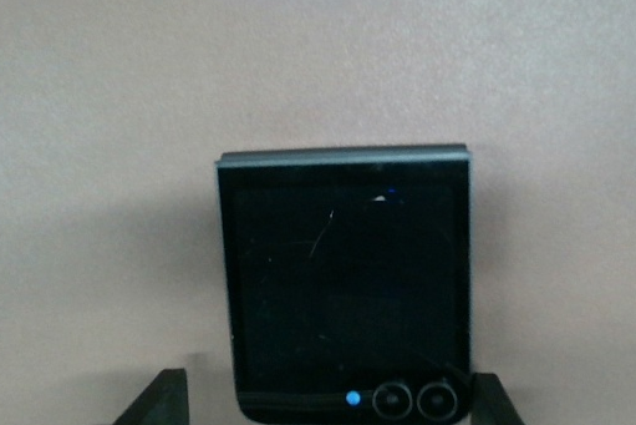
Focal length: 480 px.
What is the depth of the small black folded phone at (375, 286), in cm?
14.1
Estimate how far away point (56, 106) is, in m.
0.155
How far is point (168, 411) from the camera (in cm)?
13.5
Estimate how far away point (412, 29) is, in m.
0.142
